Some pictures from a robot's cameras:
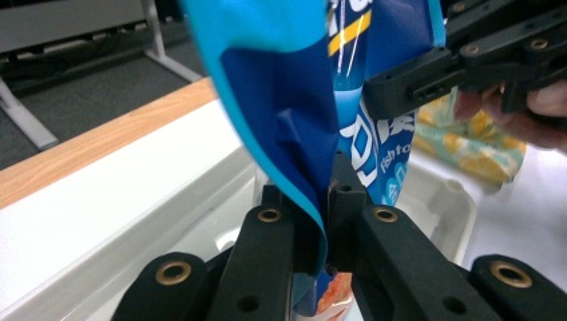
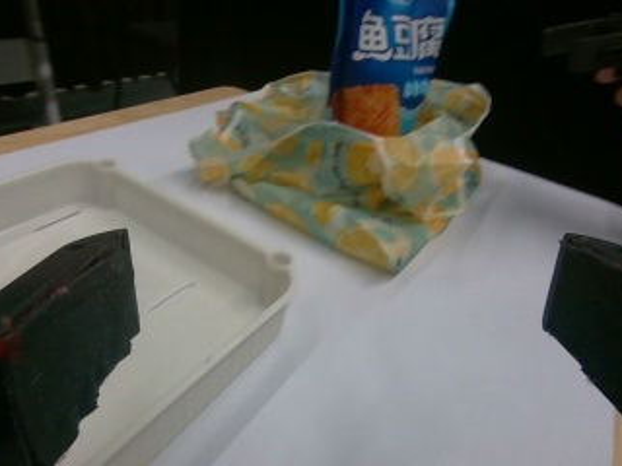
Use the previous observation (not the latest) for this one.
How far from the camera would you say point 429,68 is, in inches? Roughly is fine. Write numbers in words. five inches
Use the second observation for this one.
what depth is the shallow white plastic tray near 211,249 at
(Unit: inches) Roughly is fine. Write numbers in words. eleven inches
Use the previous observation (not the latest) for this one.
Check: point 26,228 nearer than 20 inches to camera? yep
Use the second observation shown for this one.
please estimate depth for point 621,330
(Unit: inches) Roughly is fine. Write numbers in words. three inches
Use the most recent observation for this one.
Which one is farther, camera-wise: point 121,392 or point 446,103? point 446,103
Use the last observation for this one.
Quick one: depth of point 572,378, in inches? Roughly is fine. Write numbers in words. ten inches
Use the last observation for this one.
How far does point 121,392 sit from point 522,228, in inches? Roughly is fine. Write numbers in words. fifteen inches
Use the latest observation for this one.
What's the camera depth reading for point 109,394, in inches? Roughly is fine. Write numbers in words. eight inches
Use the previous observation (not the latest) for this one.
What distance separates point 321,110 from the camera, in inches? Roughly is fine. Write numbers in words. three inches
